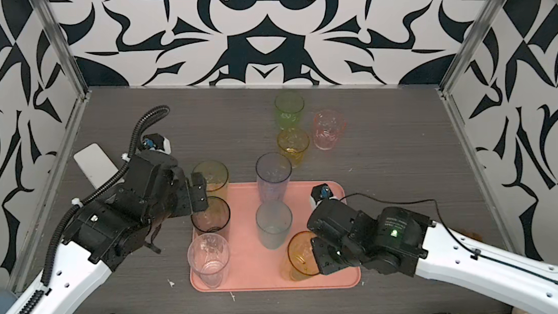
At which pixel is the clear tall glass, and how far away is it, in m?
(209, 253), 0.828 m
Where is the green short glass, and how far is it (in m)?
(289, 104), 1.077 m
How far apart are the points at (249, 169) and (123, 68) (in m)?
0.61
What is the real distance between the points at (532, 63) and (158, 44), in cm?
98.3
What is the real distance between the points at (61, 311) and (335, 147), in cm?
81.3
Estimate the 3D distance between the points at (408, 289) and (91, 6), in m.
1.06
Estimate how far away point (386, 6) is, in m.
1.07
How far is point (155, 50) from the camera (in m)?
1.16
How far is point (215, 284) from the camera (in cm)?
83.4
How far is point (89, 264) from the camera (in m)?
0.46
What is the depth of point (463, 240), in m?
0.49
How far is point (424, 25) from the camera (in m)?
1.12
